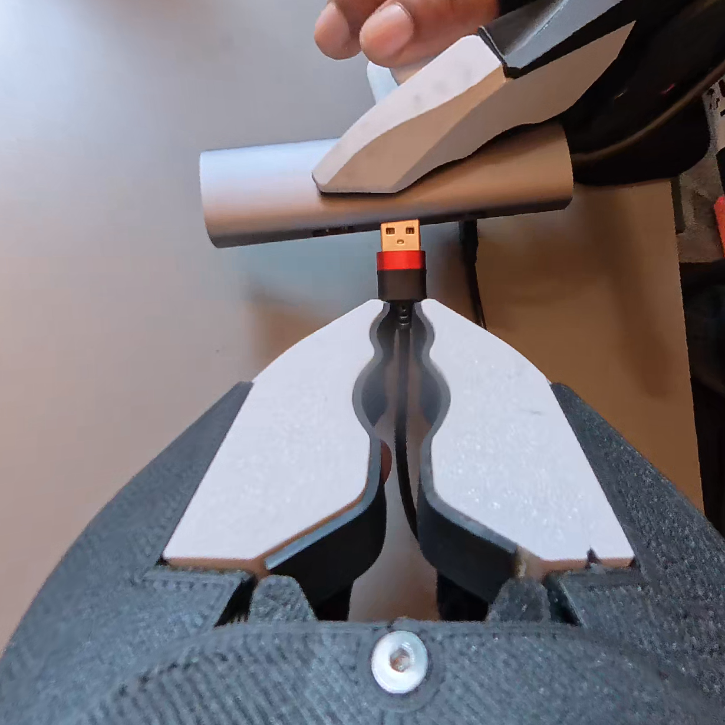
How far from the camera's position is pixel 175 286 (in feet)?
0.533

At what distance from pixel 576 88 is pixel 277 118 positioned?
0.117 metres

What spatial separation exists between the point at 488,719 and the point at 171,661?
0.033m

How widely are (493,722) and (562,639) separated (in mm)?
11

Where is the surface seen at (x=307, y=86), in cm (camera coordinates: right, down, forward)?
(-2.3, -11.9, 20.1)

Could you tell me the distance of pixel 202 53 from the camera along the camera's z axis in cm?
18.4

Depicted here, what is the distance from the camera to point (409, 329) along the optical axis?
5.68 inches

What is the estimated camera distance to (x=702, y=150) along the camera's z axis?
303 mm

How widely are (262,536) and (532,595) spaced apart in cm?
3.7

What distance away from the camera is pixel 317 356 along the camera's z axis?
103 mm

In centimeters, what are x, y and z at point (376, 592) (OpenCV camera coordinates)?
(0.6, 7.8, 16.7)

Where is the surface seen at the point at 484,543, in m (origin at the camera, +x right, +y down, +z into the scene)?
(0.017, 0.025, 0.066)

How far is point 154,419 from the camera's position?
152 millimetres

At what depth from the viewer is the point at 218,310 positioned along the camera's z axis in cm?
16.6

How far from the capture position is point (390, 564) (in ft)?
0.559

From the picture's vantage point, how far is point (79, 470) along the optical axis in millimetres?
142
